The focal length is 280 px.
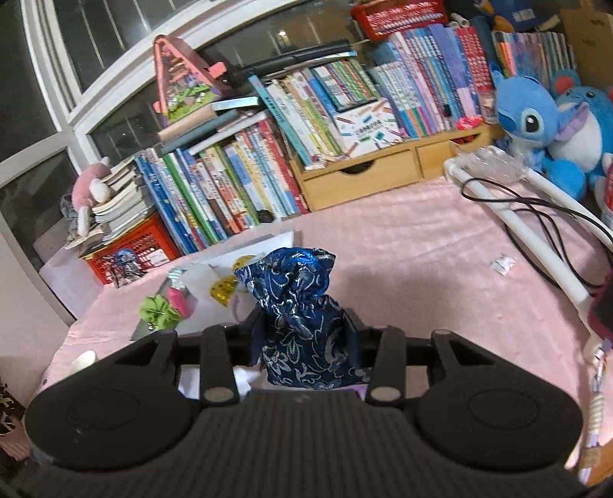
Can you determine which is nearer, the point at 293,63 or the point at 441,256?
the point at 441,256

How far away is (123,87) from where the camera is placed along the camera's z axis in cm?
67.3

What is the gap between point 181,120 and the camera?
1.924ft

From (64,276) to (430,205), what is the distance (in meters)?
1.006

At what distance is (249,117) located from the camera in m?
0.560

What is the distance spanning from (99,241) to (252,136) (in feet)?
1.855

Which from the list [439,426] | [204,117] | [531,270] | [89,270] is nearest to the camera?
[439,426]

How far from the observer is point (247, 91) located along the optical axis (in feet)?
1.938

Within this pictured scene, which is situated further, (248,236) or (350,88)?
(248,236)

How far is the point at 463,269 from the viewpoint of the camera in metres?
0.324

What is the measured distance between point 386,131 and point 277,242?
313mm

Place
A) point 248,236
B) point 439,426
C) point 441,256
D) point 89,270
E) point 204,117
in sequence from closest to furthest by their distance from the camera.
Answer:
point 439,426 < point 441,256 < point 204,117 < point 248,236 < point 89,270

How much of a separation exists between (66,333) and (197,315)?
1.849 ft

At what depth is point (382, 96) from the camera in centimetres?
53.7

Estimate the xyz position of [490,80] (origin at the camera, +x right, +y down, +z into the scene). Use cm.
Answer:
(40.4, -35.3, 44.4)

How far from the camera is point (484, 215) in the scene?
38.5cm

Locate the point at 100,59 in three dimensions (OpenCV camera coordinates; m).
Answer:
(-0.750, -0.683, 0.686)

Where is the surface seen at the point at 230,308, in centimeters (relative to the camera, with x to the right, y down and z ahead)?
(-9.5, 8.6, 36.1)

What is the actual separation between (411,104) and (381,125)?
0.263 feet

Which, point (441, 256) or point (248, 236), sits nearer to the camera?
point (441, 256)

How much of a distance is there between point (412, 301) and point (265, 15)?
2.458 feet

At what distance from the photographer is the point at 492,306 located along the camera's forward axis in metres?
0.260

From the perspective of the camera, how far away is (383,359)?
72mm
